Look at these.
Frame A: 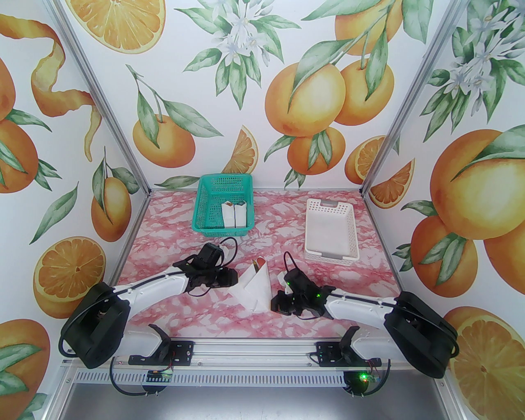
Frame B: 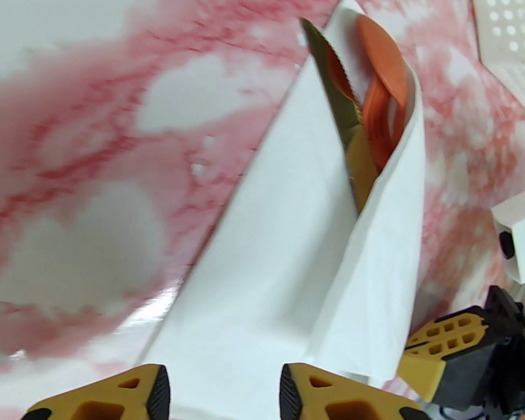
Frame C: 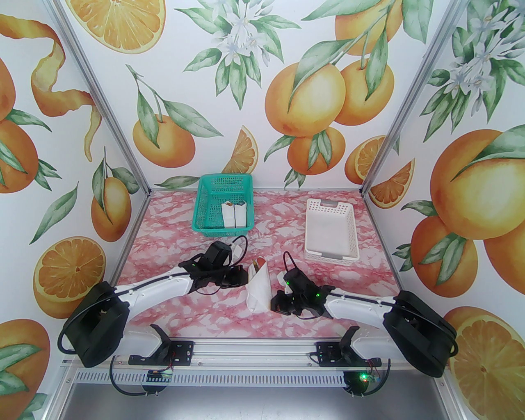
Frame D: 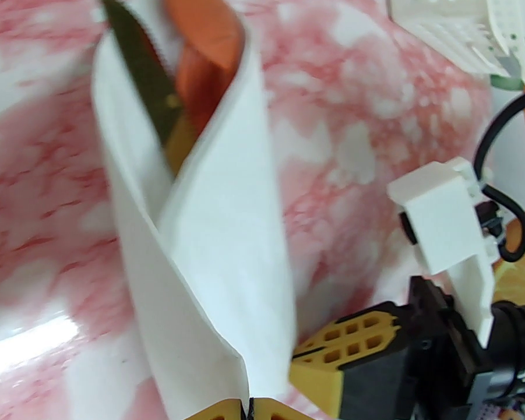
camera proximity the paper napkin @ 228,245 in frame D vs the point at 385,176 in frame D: The paper napkin @ 228,245 in frame D
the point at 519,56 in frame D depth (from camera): 33.7 centimetres
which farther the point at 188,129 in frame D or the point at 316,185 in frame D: The point at 316,185 in frame D
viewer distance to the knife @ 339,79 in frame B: 14.8 centimetres
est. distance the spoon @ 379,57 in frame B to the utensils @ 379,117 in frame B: 3.1 centimetres
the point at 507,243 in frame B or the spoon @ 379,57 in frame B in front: The spoon @ 379,57 in frame B
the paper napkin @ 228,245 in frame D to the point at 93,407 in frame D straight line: 8.9 centimetres
